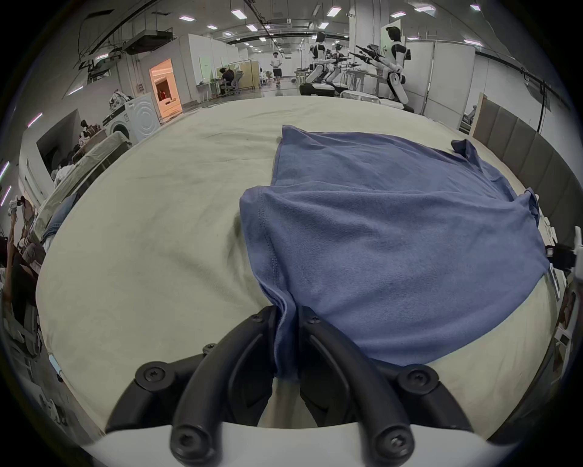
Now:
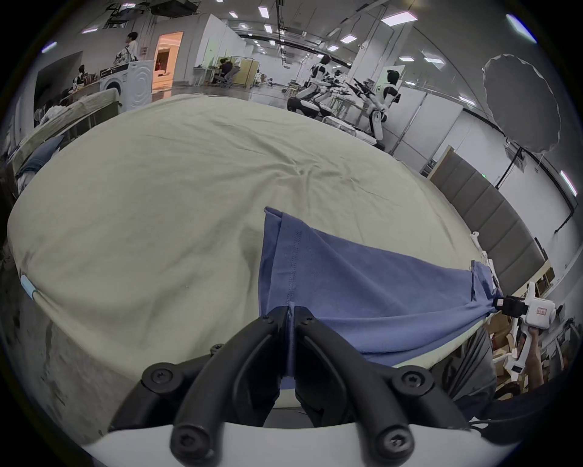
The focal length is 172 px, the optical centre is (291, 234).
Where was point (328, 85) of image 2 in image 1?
[333, 61]
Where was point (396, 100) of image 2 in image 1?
[408, 57]
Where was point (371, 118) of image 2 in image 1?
[389, 82]
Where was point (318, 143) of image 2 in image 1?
[338, 121]
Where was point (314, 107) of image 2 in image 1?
[328, 87]
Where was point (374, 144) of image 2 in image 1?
[402, 108]
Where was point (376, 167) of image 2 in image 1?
[418, 134]
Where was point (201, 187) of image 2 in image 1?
[163, 246]
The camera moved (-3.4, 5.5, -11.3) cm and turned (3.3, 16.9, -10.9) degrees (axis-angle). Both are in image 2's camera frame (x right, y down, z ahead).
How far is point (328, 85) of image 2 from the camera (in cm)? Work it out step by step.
In image 1: (333, 61)
Lens distortion: too large to triangulate
Depth ~ 267.6 cm
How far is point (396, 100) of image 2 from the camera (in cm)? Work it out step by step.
In image 1: (408, 57)
Lens distortion: too large to triangulate
Depth ~ 172.8 cm
